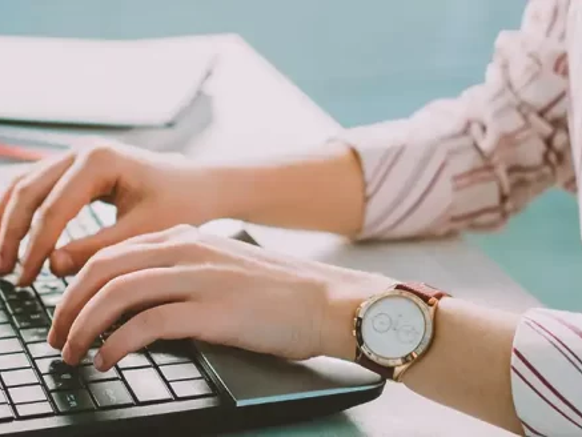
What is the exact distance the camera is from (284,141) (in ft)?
3.49

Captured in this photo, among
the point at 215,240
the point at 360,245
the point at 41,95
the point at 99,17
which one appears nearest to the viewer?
the point at 215,240

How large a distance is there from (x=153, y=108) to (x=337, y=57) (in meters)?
1.76

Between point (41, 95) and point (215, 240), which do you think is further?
point (41, 95)

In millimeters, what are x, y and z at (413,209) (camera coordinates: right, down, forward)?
(100, -7, 912)

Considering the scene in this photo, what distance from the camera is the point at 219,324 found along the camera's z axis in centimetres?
62

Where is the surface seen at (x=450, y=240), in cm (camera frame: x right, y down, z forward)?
(13, 2, 92)

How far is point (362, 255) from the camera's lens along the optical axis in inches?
34.7

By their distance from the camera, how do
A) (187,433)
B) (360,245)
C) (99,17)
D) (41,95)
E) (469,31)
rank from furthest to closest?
(469,31) → (99,17) → (41,95) → (360,245) → (187,433)

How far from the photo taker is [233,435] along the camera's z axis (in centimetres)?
59

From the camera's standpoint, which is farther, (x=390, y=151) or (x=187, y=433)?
(x=390, y=151)

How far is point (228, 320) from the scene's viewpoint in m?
0.62

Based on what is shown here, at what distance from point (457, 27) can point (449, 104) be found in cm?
194

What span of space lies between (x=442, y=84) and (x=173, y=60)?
182 cm

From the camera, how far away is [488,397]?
0.60 meters

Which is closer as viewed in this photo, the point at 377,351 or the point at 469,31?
the point at 377,351

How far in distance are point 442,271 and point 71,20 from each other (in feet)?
5.67

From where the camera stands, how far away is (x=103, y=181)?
810 mm

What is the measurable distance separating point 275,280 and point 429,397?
0.11 m

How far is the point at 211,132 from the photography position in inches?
42.5

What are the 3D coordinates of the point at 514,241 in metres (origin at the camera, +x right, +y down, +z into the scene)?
(0.50, 0.05, 2.49)

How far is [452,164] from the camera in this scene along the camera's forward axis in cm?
97

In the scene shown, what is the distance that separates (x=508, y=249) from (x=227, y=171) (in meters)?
1.66
